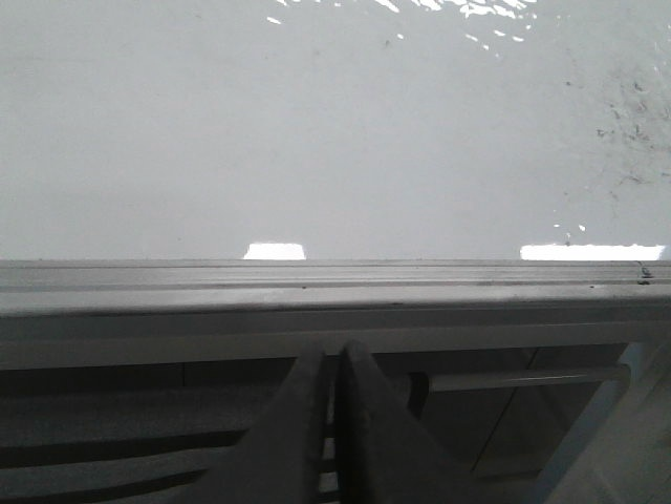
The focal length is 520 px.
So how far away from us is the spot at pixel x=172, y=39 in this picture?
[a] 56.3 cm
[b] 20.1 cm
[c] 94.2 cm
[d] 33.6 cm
b
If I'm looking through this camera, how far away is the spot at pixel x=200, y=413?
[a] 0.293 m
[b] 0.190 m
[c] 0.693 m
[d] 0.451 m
a
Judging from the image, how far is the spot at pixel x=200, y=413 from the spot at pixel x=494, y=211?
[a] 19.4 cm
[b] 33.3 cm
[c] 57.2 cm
a
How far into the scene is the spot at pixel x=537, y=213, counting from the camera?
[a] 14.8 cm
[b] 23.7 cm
b
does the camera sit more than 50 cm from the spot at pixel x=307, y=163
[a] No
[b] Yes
a
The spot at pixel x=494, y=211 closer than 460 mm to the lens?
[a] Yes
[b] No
a
